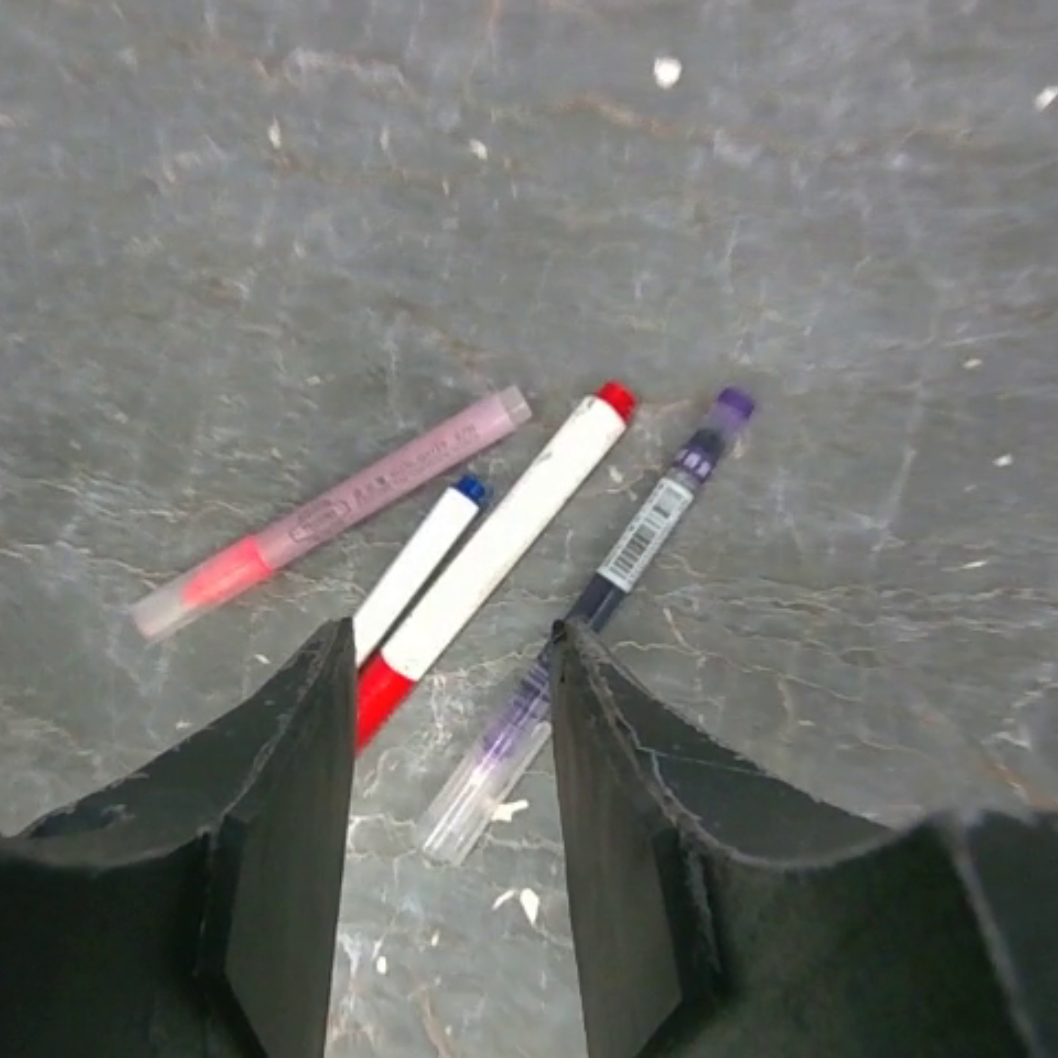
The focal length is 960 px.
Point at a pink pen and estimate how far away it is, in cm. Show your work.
Location: (245, 563)
Opposite edges: (137, 626), (524, 402)
Size in pixels = sqrt((524 - 137)**2 + (626 - 402)**2) = 447 px
Physical size ~ 11.9 cm
Depth = focal length * physical size / size in pixels = 960 * 11.9 / 447 = 25.6 cm
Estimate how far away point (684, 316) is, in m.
0.253
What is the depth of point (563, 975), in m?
0.242
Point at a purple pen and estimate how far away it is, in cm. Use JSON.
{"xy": [486, 776], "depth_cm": 24.1}
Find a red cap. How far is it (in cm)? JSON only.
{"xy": [389, 684], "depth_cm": 24.7}
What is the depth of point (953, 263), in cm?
24.5
